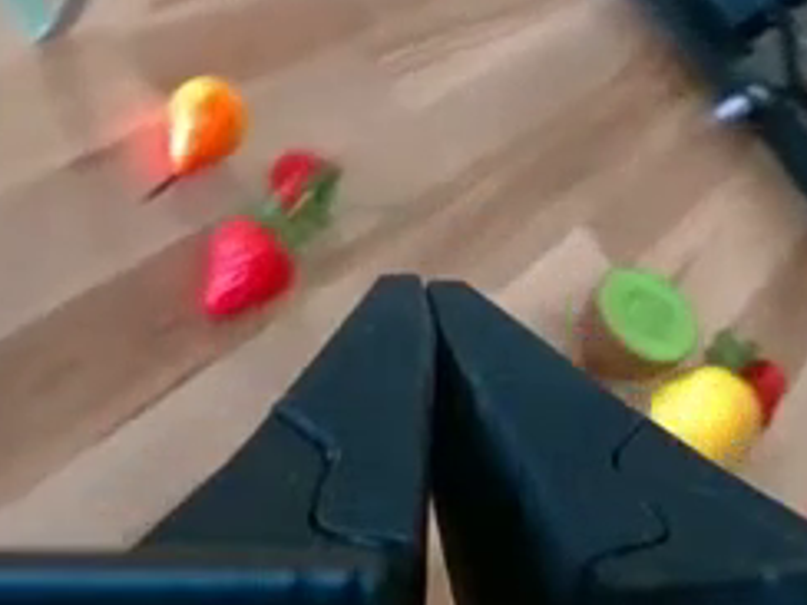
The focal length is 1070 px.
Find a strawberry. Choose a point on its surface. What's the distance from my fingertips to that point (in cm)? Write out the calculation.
Where the fingertips would meet: at (413, 338), depth ≈ 11.0 cm
Strawberry: at (246, 256), depth ≈ 37.0 cm
Forward = object depth − fingertip depth = 37.0 − 11.0 = 26.0 cm
Right of the fingertips ≈ -3.4 cm
Down from the fingertips ≈ 1.7 cm
Total distance = √(forward² + right² + down²) = √(26.0² + (-3.4)² + 1.7²) = 26.3 cm
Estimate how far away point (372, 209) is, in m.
0.447
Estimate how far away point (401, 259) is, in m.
0.442
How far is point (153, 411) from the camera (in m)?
0.347
